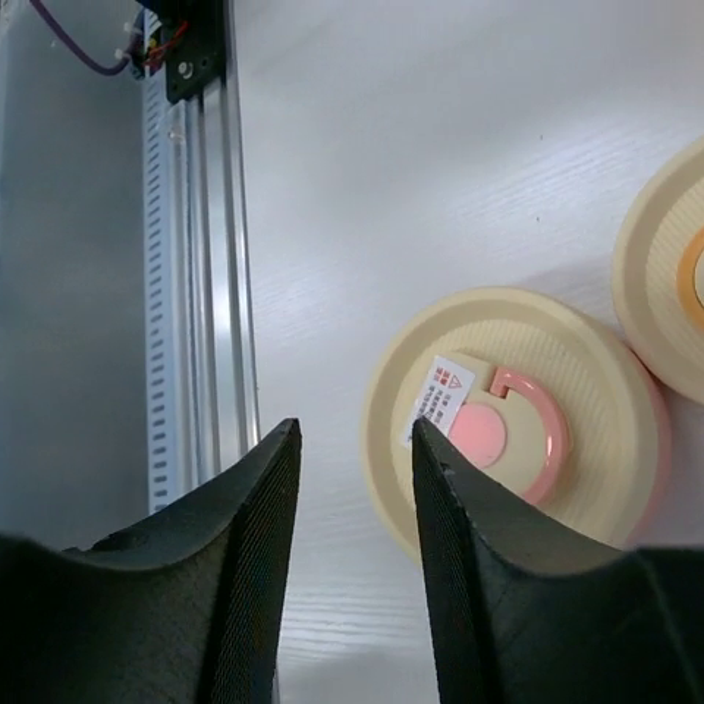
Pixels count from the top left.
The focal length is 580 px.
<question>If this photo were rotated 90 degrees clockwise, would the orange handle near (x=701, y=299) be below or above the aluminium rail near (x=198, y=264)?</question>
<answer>Below.</answer>
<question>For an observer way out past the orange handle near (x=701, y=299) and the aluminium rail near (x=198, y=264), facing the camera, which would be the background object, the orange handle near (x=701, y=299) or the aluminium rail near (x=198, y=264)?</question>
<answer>The orange handle.</answer>
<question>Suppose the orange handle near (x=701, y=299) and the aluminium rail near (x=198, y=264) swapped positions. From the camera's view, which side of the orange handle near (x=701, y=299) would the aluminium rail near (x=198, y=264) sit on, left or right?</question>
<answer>Right.</answer>
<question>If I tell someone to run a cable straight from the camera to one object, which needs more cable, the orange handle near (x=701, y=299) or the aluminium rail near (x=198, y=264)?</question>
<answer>The aluminium rail.</answer>
